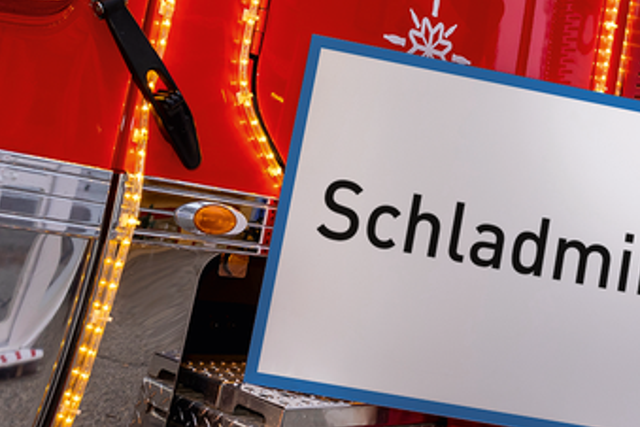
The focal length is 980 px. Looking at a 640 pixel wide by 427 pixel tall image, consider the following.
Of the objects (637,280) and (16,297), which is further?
(637,280)

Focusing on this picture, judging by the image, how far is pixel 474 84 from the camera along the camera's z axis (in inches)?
67.0

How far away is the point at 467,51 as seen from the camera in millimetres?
1963

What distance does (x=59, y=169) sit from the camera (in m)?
1.51

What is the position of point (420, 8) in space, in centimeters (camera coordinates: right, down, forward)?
(19, -40, 188)

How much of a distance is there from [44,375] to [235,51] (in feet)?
1.90

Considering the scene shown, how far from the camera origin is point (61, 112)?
59.3 inches

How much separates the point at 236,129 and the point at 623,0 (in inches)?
40.6

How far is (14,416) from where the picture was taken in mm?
1534

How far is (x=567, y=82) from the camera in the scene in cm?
213

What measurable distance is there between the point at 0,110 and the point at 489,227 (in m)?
0.82

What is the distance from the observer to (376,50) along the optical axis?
1648 mm

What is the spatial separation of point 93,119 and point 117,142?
0.18 ft

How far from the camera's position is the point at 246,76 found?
169cm

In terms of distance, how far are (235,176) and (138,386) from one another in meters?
0.38

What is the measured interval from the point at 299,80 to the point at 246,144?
16cm

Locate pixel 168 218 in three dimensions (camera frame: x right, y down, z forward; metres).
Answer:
(-0.24, 0.00, 1.62)

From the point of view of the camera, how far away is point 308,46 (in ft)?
5.72

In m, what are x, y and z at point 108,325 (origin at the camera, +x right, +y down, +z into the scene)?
(-0.32, 0.17, 1.63)
